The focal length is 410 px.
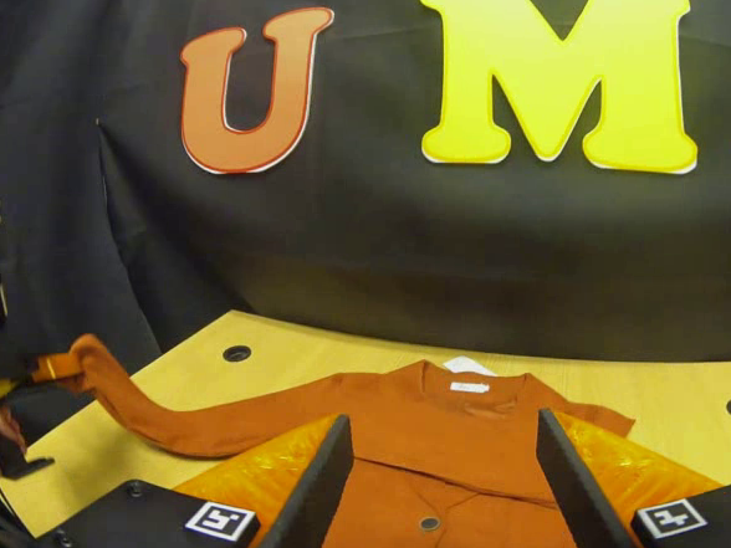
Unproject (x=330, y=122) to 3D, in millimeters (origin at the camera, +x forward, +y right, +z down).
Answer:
(548, -60, -249)

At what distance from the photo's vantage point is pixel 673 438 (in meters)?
0.363

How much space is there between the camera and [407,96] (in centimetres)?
49.9

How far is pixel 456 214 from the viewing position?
52.5 cm

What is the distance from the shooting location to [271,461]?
11.7 cm

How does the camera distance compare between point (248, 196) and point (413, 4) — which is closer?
point (413, 4)

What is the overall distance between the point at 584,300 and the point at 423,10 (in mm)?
538

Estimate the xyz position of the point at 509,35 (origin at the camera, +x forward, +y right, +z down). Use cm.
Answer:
(40.9, 17.1, -35.5)

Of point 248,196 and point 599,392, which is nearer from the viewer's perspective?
point 599,392

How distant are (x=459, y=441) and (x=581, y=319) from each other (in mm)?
290

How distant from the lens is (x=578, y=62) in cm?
38.4

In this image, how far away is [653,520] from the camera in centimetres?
5.6

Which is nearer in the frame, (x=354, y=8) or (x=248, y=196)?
(x=354, y=8)

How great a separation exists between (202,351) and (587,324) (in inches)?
26.89

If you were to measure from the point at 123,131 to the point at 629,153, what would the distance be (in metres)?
0.928

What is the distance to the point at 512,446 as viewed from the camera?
395 mm

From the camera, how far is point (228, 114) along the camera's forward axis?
2.009 feet

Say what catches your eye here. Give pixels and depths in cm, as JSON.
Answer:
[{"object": "orange shirt", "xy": [459, 531], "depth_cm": 30.8}, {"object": "pale wooden table", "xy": [719, 380], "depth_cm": 43.4}]
